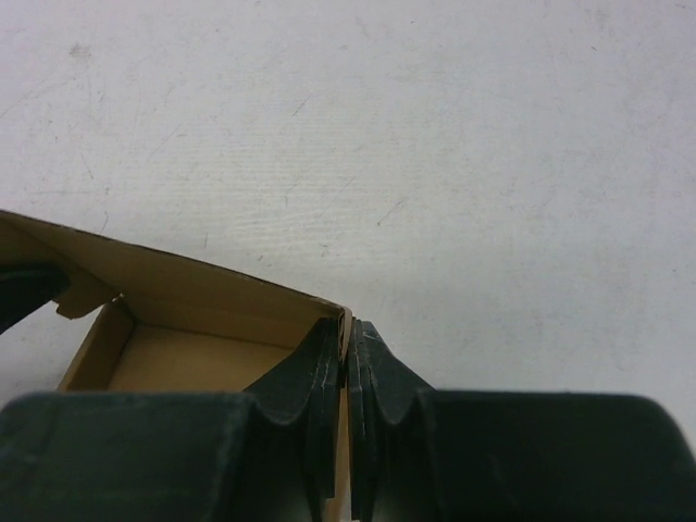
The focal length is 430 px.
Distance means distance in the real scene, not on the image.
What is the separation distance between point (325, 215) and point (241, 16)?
187 mm

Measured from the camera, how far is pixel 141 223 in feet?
0.85

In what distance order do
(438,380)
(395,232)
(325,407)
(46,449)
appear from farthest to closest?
(395,232) → (438,380) → (325,407) → (46,449)

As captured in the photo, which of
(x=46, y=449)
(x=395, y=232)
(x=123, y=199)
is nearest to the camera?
(x=46, y=449)

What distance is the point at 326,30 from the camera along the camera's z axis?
0.31 metres

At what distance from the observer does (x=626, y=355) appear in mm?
209

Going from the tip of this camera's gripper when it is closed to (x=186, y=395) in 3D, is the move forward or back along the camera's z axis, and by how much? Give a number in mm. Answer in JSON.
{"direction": "back", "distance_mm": 117}

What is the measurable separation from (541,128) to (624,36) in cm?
10.1

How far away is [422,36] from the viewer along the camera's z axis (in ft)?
0.99

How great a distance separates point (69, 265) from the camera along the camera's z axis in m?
0.18

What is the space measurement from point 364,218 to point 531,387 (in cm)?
12.4

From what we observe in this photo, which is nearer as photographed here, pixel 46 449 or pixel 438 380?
pixel 46 449

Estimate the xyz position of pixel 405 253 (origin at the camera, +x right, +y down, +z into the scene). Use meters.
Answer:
(0.033, -0.003, 0.239)

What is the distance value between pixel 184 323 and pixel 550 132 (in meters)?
0.24

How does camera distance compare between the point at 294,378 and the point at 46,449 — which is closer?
the point at 46,449

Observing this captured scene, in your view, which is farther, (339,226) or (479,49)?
(479,49)

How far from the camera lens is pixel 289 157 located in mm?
270

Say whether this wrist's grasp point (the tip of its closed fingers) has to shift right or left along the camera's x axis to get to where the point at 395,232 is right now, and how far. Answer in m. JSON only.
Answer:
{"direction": "right", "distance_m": 0.031}

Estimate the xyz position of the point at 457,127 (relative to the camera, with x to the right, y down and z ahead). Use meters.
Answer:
(0.070, -0.083, 0.269)

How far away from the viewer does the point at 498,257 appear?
0.23 m

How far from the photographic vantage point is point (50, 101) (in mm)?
305

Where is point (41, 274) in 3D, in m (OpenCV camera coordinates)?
(-0.118, 0.006, 0.164)

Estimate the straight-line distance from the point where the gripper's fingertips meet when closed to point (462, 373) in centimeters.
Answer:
9.5

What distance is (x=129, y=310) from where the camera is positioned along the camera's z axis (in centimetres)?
22.5

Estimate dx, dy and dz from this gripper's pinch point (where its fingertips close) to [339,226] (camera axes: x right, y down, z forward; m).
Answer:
(-0.001, -0.038, 0.099)

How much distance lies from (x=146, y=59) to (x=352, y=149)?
6.99 inches

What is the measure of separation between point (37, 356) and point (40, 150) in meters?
0.14
